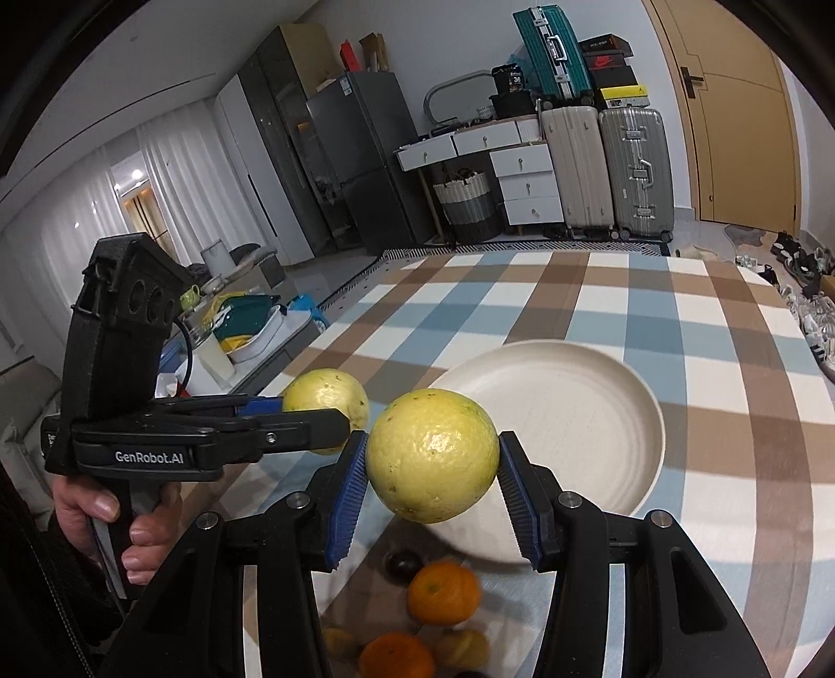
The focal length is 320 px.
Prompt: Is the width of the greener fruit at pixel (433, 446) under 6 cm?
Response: Yes

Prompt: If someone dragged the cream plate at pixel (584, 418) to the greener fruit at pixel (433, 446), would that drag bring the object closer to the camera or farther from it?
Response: Closer

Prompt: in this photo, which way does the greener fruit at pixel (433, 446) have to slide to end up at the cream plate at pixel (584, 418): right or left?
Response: Right

